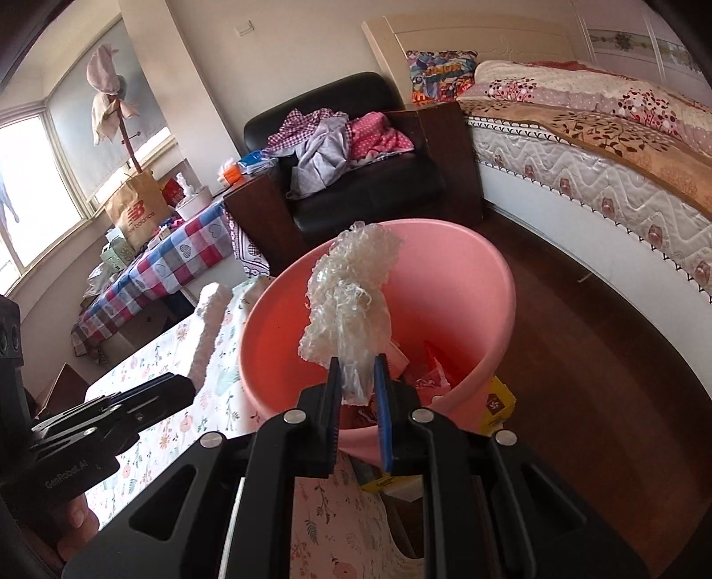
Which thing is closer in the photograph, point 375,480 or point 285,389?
point 285,389

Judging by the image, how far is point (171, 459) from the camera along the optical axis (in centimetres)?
19.4

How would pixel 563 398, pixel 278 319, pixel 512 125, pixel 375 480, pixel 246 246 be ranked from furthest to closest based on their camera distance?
1. pixel 246 246
2. pixel 512 125
3. pixel 563 398
4. pixel 375 480
5. pixel 278 319

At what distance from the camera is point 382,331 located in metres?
0.12

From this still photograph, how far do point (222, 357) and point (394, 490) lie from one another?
31.4 centimetres

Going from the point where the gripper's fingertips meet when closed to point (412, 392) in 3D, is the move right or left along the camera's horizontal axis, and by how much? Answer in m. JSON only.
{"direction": "right", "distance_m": 0.019}

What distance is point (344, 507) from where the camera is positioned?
0.697 ft

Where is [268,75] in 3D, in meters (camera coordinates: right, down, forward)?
(-0.499, -1.220, 1.109)

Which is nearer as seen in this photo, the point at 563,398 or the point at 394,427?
the point at 394,427

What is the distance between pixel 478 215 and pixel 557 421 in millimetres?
862

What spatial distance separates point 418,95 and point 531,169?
823 mm

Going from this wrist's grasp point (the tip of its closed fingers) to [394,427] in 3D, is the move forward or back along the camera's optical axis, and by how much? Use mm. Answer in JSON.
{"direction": "back", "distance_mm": 53}

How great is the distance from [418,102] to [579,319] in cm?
124.2

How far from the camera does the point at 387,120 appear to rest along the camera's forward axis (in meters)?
1.01

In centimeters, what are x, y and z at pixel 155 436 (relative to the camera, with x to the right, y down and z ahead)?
(-23.7, 16.8, 22.5)

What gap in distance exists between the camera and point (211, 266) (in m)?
0.97

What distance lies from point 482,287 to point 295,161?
1171mm

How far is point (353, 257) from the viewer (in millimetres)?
141

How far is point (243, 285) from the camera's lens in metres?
0.36

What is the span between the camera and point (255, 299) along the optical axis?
1.100 feet

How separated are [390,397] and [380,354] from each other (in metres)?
0.03

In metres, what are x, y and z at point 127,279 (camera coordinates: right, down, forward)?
(-1.005, -0.063, 0.882)

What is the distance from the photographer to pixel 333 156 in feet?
3.05

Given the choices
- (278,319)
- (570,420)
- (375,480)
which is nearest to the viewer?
(278,319)

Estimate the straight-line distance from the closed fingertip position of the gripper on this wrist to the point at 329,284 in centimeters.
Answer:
4.4

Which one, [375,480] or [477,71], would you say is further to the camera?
[477,71]

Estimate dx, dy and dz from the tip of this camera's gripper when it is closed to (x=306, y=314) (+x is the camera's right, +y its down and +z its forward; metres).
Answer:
(-0.056, -0.015, 0.164)
